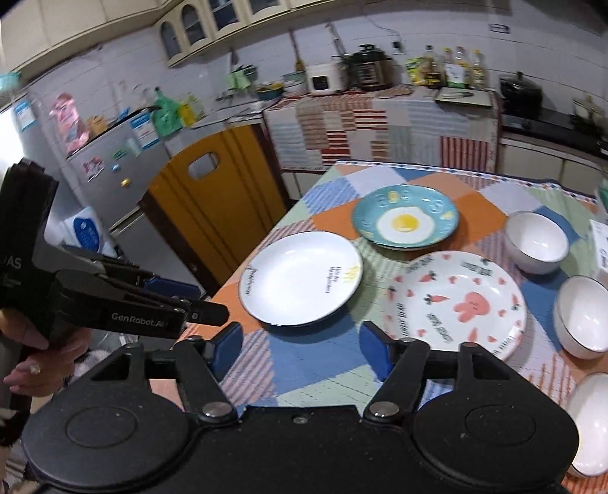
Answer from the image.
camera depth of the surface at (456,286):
14.5 inches.
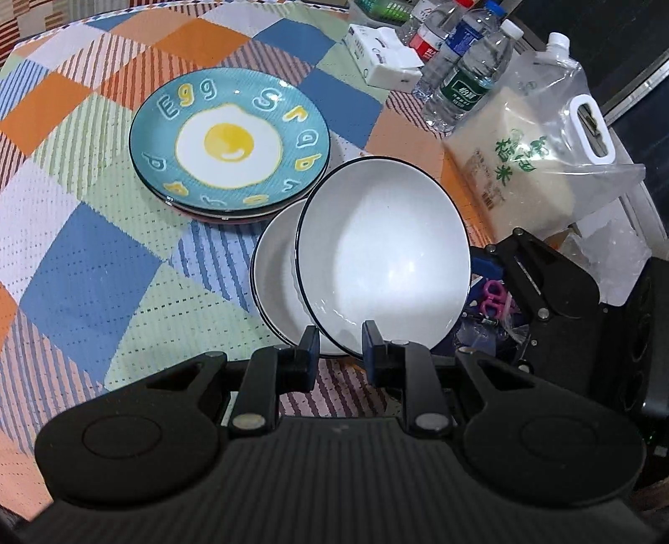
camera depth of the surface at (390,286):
7.8 inches.
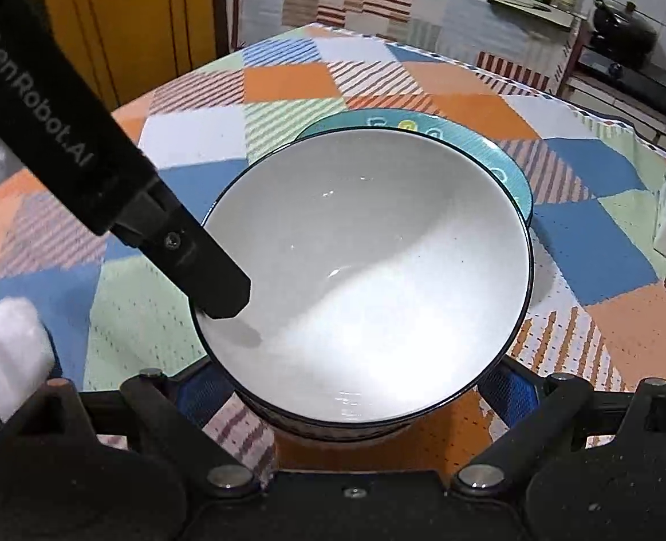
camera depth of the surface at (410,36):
51.8 inches.
